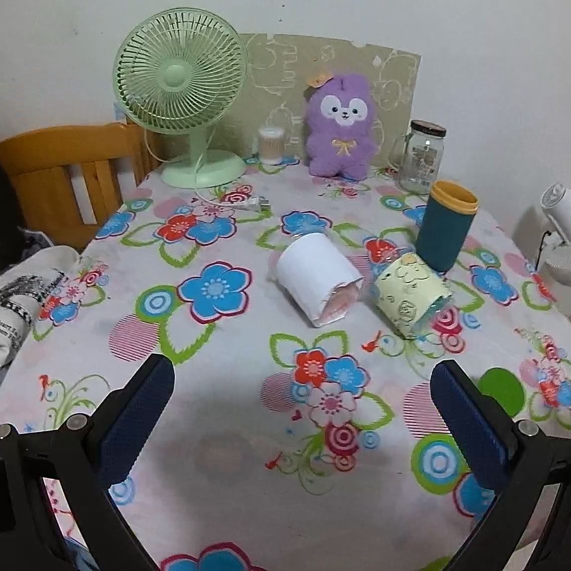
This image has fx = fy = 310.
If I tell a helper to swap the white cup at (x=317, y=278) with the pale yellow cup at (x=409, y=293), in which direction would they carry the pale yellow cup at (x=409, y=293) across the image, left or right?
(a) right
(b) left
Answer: (b) left
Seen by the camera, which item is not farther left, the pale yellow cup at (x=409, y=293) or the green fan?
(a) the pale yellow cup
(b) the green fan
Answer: (a) the pale yellow cup
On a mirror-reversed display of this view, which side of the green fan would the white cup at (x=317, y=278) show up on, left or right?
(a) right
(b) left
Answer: (b) left
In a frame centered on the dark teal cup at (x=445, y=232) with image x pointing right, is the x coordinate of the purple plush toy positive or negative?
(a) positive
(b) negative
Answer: (b) negative
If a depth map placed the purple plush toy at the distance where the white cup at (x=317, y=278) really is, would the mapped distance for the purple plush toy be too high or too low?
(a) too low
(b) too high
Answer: (a) too low
